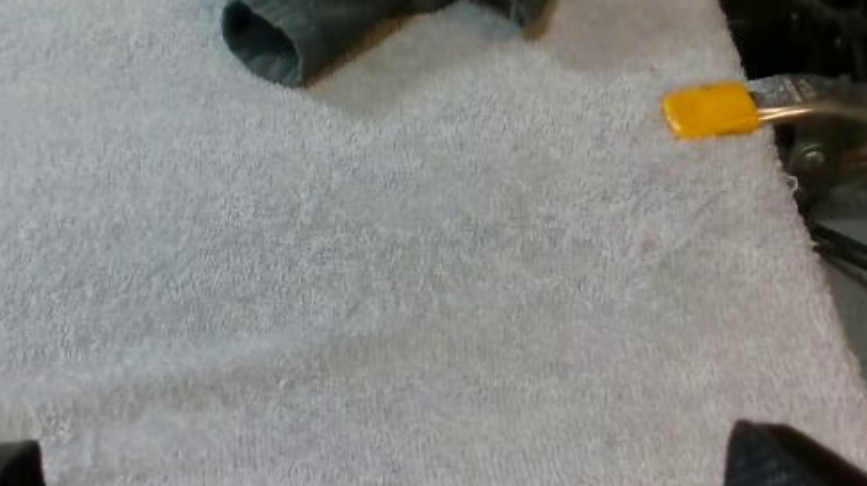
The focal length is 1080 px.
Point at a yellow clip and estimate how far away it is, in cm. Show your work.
Pixel: (714, 109)
Opposite edges: (665, 115), (755, 105)
Apparent size = √((755 - 665)² + (115 - 105)²) = 91 px
True size ≈ 3.6 cm
Depth = focal length · true size / apparent size = 1080 · 3.6 / 91 = 42.7 cm
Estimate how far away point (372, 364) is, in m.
0.395
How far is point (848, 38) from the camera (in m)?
1.095
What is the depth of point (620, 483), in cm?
35.3
